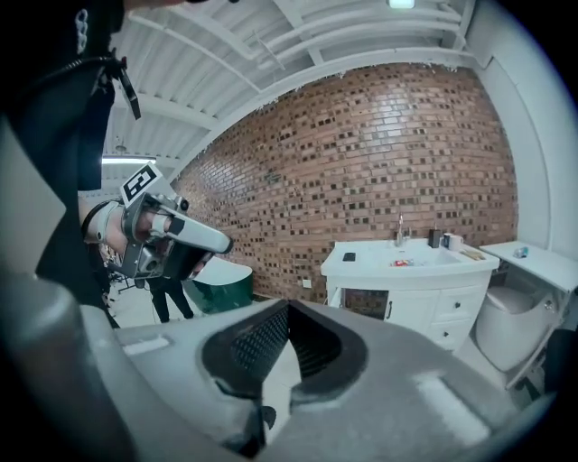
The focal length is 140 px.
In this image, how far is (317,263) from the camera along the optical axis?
127.7cm

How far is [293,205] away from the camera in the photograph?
4.246 ft

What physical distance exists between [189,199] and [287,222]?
2.259m

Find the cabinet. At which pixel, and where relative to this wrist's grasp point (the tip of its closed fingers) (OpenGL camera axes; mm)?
(411, 290), offset (631, -242, -423)

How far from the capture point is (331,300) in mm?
759

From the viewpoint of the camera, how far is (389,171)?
858 millimetres

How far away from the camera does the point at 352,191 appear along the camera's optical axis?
1022 mm

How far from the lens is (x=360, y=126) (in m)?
0.882

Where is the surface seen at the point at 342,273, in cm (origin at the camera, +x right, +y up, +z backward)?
(27.3, -21.2, -65.9)

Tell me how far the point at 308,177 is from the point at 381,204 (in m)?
0.659

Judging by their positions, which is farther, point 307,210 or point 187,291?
point 187,291

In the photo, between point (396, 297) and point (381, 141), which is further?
point (381, 141)

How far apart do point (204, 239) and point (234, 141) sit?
1955mm

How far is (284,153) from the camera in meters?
1.247

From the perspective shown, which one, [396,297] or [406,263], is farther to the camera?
[406,263]

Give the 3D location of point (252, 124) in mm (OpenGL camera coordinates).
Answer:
(-446, 1299, -1362)

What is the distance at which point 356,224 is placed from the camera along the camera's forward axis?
1.051 metres

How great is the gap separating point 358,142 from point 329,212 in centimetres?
64.5
